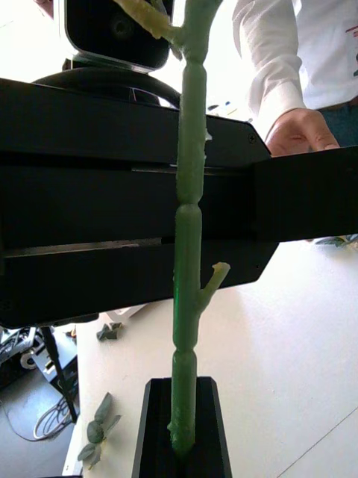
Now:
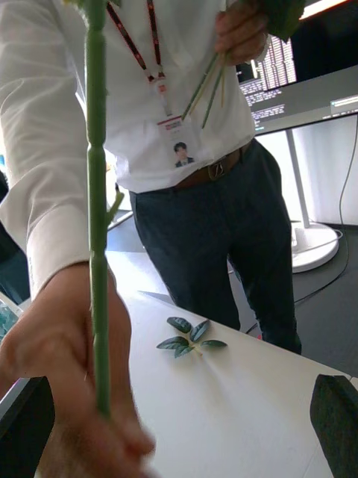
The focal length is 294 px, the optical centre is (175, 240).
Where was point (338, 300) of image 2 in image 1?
out of view
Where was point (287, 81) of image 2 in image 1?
out of view
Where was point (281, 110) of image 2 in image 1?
out of view
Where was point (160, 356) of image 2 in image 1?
[318, 251]
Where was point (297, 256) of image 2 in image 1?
out of view
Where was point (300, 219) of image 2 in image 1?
out of view
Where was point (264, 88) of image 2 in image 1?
out of view
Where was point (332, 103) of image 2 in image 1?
out of view
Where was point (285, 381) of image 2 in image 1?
out of view
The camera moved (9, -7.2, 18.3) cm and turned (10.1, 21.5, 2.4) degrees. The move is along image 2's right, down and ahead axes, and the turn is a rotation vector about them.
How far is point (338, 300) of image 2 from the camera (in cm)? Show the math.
Match in image 1: out of view, so can't triangulate
Depth ≈ 142.1 cm
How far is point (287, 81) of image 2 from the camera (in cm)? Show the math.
Match in image 1: out of view, so can't triangulate
Depth ≈ 141.5 cm
